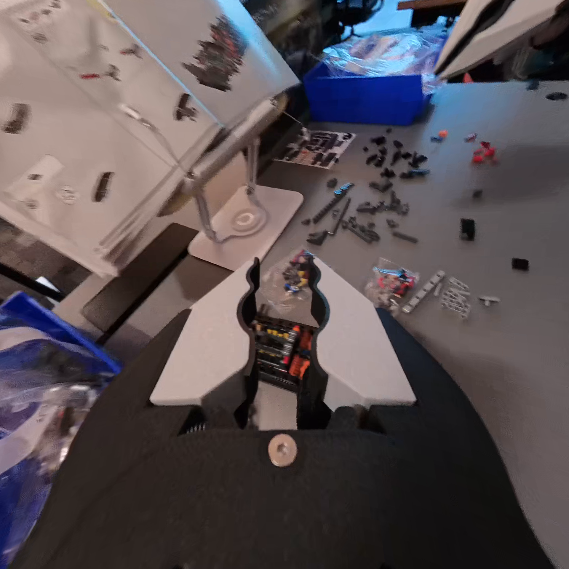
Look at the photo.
Could you estimate how far point <190, 24> is from the camera (cm)? Round it. Format: JSON
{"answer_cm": 33}

Tell me how far into the scene point <294, 425> sits, measured from the camera. (Unit: cm) Round it. Format: JSON
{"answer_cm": 28}

How far off is point <43, 204> from whoever took this picture (cm)? Round it. Format: JSON
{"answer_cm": 24}

Which is further into the scene, point <212, 237> or point <540, 8>? Format: JSON
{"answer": "point <212, 237>"}

